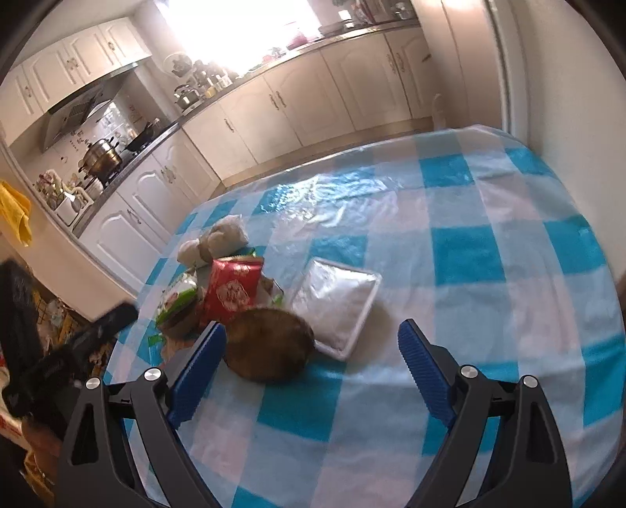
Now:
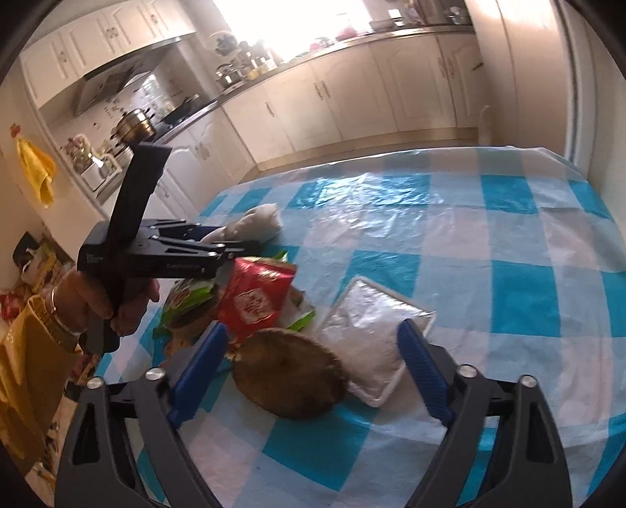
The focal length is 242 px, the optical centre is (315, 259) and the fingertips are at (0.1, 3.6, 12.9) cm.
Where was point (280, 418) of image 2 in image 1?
[267, 386]
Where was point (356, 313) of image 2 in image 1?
[316, 287]
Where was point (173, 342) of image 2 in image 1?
[168, 344]
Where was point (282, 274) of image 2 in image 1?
[253, 267]
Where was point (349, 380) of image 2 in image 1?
[318, 341]
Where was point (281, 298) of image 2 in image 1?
[254, 286]
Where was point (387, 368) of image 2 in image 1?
[347, 325]
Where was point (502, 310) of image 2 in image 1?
[444, 267]
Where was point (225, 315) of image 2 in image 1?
[210, 306]
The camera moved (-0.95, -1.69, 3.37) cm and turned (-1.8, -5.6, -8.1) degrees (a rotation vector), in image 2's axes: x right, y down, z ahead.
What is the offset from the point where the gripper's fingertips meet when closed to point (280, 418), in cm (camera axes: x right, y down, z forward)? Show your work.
Match in image 1: (267, 386)
Lens distortion: too large to triangulate
Estimated depth ≈ 12.6 cm
Right of the camera ≈ -2.2 cm
Down from the camera ≈ 10.0 cm
Offset = (right, down, depth) - fingertips = (-2.2, 10.0, 12.6) - (0.1, 3.6, 12.9) = (-2.3, 6.4, -0.3) cm
If I closed now, would that point be between the fingertips? no
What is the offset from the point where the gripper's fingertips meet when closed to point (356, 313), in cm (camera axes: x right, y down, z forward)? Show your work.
Match in image 1: (316, 287)
Lens distortion: small
Without the rotation = (316, 287) rotated by (1.8, 5.6, 8.1) degrees = (336, 281)
Disparity in y = 281 - 313 = -32 px
Pixels from centre = 281 - 259 = 22 px
Depth = (focal length · move down - pixels from centre · move ahead) / disparity = (242 · (-1.69) - 22 · 3.37) / (-32) = (-408.98 - 74.14) / (-32) = -483.12 / (-32) = 15.1 cm
Right of the camera = (x - centre x) · depth / focal length = (356 - 315) · 15.1 / 242 = 2.6 cm
Down from the camera = (y - centre y) · depth / focal length = (313 - 259) · 15.1 / 242 = 3.4 cm
Offset = (right, down, depth) - fingertips = (2.6, 3.4, 15.1) - (0.1, 3.6, 12.9) = (2.5, -0.2, 2.2) cm
If I closed now, would that point be between the fingertips? no
